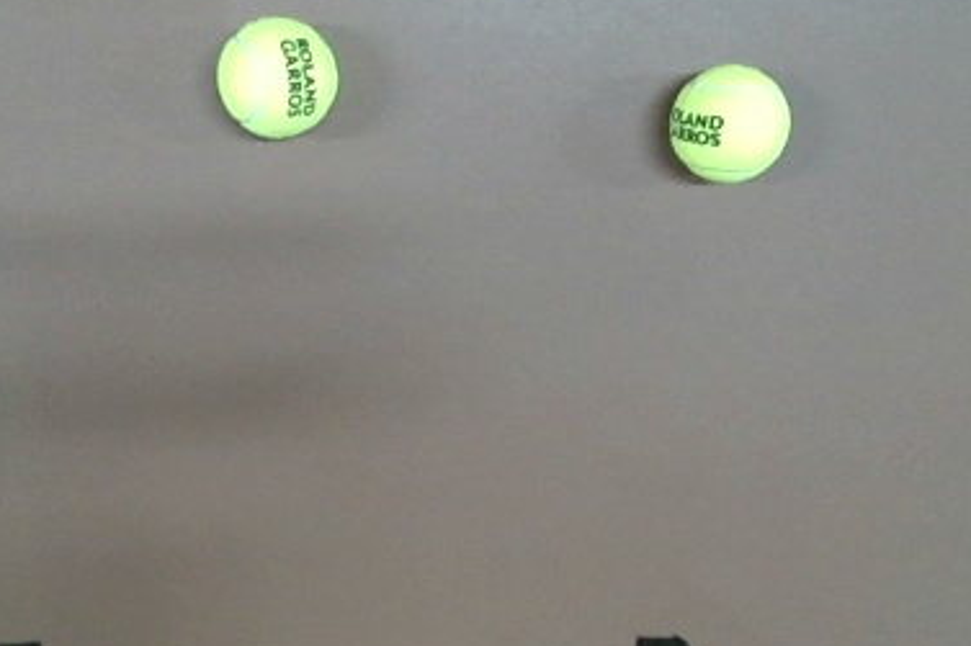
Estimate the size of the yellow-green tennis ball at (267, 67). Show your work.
Real span ≈ 6.7 cm
Edges: (235, 35), (320, 120)
Apparent span = √((320 − 235)² + (120 − 35)²) = 120 px
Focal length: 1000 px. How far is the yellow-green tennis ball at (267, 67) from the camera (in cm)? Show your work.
Distance = focal length × real span ÷ apparent span = 1000 × 6.7 ÷ 120 = 55.8 cm
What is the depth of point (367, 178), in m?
0.62
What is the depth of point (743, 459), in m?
0.67
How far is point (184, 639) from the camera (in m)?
0.70
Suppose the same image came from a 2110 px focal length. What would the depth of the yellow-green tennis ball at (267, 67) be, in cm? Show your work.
Distance = focal length × real span ÷ apparent span = 2110 × 6.7 ÷ 120 = 117.8 cm
